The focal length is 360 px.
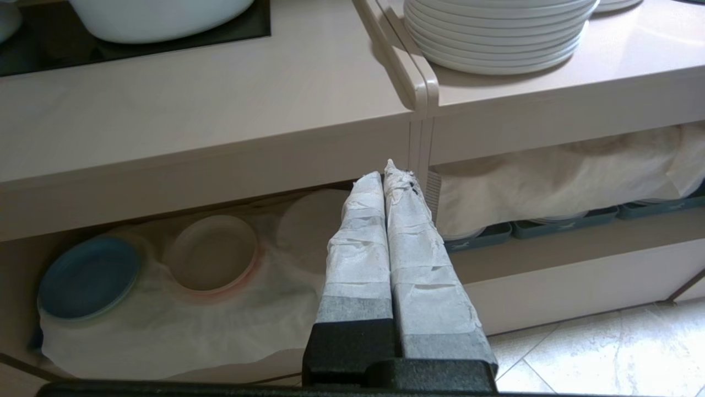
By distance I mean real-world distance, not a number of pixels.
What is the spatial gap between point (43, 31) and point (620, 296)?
153.9 centimetres

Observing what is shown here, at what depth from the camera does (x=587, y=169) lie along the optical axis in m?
0.712

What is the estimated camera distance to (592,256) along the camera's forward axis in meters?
0.813

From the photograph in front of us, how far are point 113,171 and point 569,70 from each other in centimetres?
56.5

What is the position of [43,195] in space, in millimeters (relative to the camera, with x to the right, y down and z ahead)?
(-361, -3, 407)

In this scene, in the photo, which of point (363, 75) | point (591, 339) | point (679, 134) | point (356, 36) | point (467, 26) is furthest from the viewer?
point (591, 339)

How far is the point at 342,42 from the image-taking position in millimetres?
545

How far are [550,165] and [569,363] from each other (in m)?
0.675

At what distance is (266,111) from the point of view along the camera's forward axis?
43.4 cm

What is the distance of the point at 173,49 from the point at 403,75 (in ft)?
1.286

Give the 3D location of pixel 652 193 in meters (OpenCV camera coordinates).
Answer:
(0.689, -0.009, 0.805)

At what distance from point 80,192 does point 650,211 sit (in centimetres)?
115.1

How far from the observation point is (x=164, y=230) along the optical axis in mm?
857

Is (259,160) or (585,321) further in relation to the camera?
(585,321)

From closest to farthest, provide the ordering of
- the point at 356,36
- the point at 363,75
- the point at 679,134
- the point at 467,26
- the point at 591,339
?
the point at 467,26 → the point at 363,75 → the point at 356,36 → the point at 679,134 → the point at 591,339

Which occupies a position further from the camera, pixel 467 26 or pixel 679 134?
pixel 679 134

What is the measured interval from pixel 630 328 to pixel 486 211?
766 millimetres

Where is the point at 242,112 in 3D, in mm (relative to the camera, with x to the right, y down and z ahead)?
(-139, -106, 438)

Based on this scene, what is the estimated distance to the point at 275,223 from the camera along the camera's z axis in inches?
33.00

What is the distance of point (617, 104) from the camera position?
46.3 cm

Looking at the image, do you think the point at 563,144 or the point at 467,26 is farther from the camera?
the point at 563,144

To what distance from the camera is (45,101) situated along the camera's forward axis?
497mm

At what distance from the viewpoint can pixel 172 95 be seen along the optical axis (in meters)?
0.478
